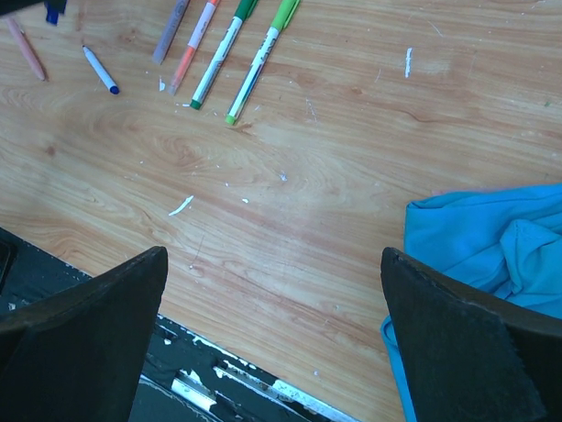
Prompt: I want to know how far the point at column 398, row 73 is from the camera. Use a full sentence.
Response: Along the camera's viewing axis, the point at column 398, row 73 is 0.303 meters out.

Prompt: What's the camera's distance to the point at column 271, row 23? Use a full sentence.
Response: The z-distance from the camera to the point at column 271, row 23 is 0.347 meters.

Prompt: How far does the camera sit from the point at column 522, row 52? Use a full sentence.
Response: In camera coordinates, the point at column 522, row 52 has a depth of 0.273 meters.

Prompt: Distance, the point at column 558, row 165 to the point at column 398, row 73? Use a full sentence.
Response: From the point at column 558, row 165 to the point at column 398, row 73 it is 0.139 meters.

